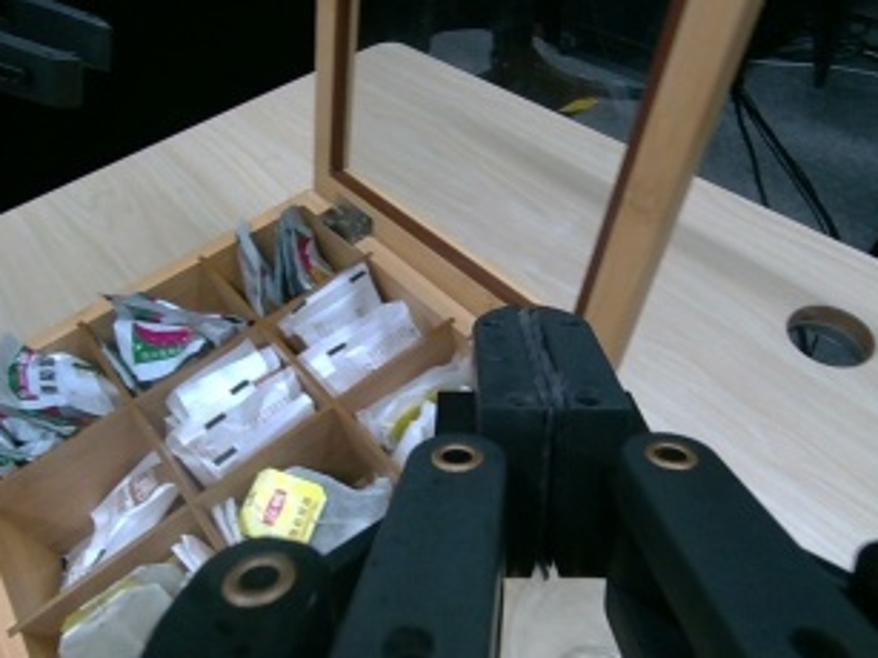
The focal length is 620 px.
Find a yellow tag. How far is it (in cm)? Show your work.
Location: (284, 502)
Edges: (248, 497), (315, 522)
Size in the image = √((315 − 248)² + (522 − 497)²) = 72 px
Physical size ≈ 3.1 cm
Depth = focal length × physical size ÷ size in the image = 620 × 3.1 ÷ 72 = 26.7 cm
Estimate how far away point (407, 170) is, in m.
0.330
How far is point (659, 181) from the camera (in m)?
0.215
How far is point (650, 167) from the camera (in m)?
0.216
